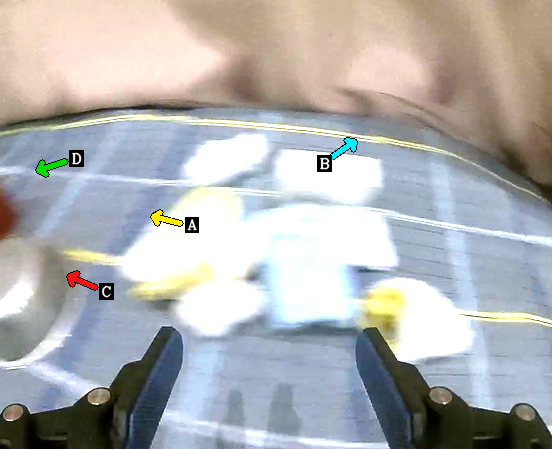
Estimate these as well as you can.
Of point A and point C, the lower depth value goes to point C.
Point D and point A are 8.5 in apart.
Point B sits 14.7 in from the camera.
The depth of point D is 13.2 in.
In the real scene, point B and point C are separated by 13.4 in, point to point.
